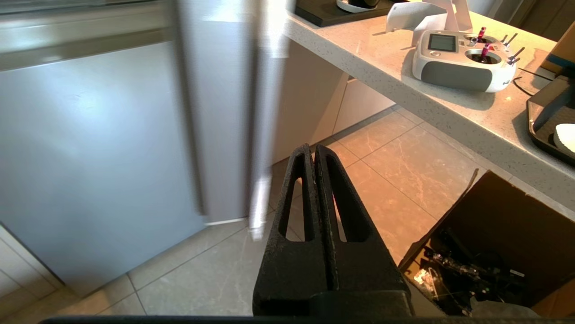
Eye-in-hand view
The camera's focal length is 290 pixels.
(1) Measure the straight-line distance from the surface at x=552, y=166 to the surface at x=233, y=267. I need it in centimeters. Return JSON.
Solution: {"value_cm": 97.1}
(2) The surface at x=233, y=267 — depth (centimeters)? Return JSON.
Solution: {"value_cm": 107.6}
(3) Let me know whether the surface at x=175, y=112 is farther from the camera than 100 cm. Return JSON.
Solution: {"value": false}
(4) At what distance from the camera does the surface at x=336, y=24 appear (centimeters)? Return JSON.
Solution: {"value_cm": 64.3}
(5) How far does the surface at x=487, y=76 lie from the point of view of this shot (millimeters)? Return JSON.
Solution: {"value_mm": 473}
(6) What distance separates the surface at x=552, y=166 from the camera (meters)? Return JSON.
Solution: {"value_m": 0.403}
